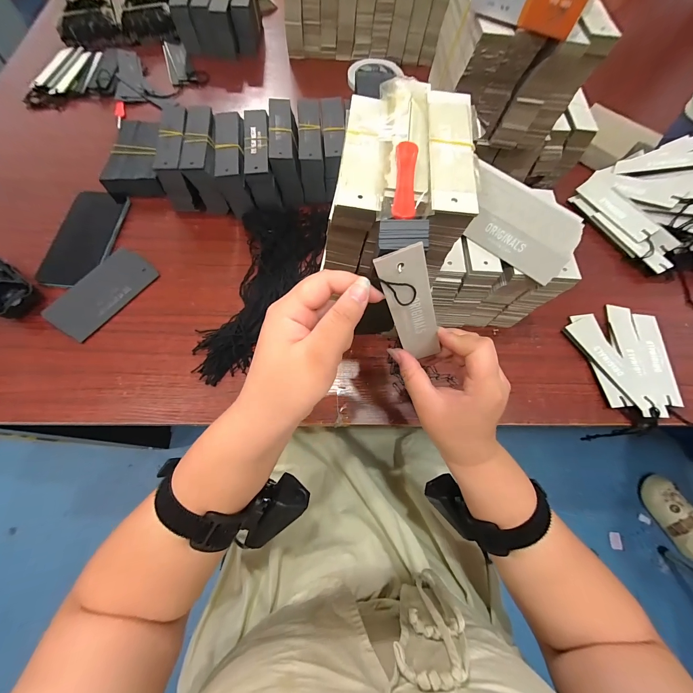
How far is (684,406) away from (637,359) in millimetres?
74

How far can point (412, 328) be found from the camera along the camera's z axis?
0.821ft

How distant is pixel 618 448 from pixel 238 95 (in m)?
1.451

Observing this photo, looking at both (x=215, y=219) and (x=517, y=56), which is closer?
(x=517, y=56)

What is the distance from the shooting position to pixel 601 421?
1.218 feet

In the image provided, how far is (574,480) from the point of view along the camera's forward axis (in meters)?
1.048

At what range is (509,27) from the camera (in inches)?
11.45

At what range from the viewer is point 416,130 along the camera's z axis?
0.769 feet

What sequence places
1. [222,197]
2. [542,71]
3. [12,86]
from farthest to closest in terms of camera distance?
1. [12,86]
2. [222,197]
3. [542,71]

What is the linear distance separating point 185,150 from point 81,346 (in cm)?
28.9

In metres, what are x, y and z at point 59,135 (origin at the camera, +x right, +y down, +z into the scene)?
(-0.492, -0.362, 0.524)

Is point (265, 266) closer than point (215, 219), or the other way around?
point (265, 266)

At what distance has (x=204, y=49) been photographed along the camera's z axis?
0.595m

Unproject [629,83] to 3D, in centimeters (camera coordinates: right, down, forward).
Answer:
(98.7, -91.6, 106.7)

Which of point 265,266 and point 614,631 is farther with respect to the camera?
point 265,266

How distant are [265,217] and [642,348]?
1.771ft

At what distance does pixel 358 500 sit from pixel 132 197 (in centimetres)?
55.7

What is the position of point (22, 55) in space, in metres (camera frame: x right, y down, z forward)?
(-0.592, -0.531, 0.558)

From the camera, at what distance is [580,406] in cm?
37.5

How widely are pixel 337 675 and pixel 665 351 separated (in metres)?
0.518

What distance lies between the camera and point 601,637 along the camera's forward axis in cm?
24.6

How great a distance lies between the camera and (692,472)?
3.423 feet

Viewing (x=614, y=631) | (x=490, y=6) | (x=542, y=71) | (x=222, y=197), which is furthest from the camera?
(x=222, y=197)
